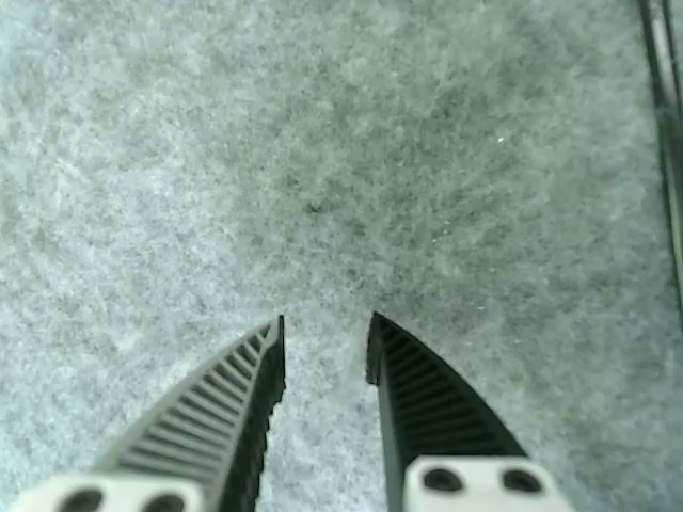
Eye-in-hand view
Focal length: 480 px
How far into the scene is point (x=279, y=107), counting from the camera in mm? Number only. 127
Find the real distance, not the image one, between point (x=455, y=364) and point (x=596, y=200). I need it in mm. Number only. 55
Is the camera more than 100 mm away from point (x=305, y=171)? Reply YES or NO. YES
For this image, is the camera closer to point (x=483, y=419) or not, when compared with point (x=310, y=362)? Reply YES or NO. YES
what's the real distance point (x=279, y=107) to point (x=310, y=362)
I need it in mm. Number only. 71
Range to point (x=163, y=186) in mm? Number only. 136
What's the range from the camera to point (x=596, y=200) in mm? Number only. 119
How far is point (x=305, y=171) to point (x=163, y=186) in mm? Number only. 41
